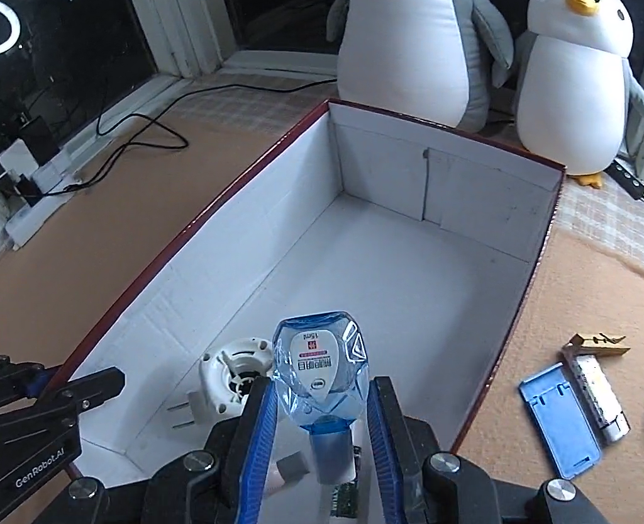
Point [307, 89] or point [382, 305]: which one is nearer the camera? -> Point [382, 305]
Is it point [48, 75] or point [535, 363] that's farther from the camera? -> Point [48, 75]
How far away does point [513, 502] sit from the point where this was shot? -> Around 6.4 cm
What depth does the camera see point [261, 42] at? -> Around 60.8 cm
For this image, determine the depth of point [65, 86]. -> Around 48.4 cm
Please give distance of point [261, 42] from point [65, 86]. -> Around 34.6 cm
